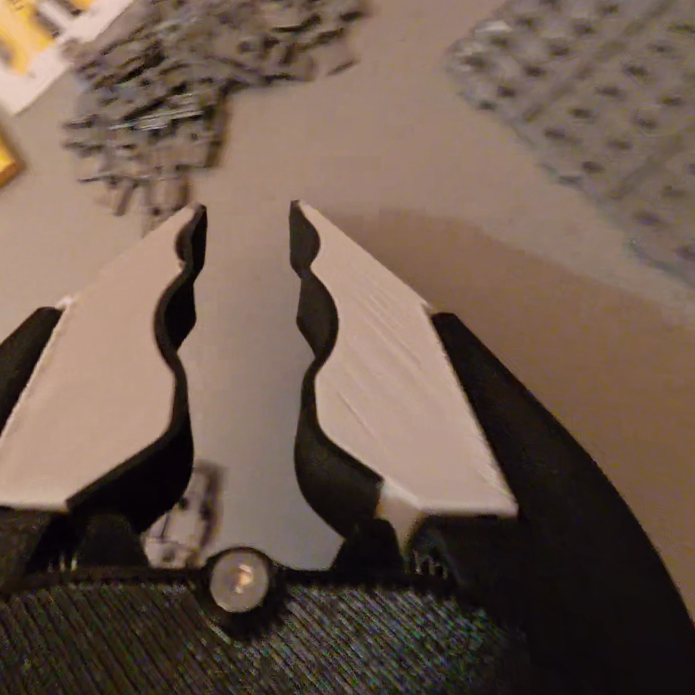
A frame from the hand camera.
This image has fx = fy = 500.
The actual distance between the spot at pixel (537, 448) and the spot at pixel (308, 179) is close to fourteen centimetres.
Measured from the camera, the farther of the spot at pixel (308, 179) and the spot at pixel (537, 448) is the spot at pixel (308, 179).
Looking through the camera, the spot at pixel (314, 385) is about eight centimetres away.
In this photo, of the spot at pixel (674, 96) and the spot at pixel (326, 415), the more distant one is the spot at pixel (674, 96).
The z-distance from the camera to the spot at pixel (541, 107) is eighteen centimetres.
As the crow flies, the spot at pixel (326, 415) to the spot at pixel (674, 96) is eighteen centimetres.
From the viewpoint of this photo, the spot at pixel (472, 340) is ten centimetres away.
